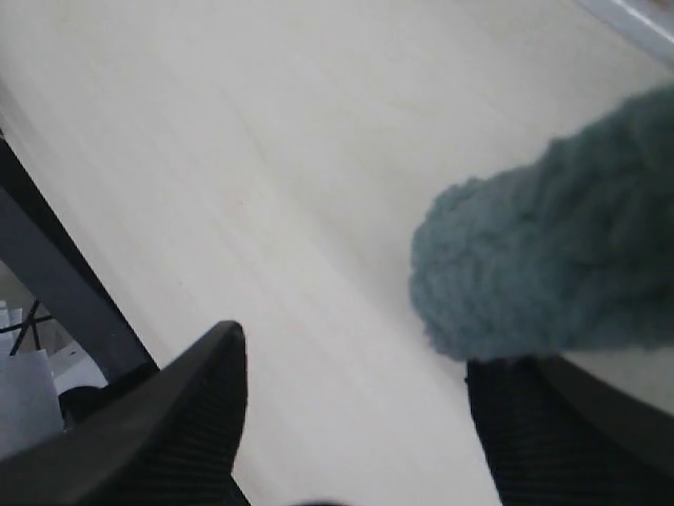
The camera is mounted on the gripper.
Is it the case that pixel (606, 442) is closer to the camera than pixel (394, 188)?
yes
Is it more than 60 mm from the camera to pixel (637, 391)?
yes
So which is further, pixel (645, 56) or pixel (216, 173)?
pixel (216, 173)
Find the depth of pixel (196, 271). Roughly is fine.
263 mm
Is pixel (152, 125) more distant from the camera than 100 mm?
yes
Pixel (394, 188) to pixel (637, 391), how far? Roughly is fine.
88 mm
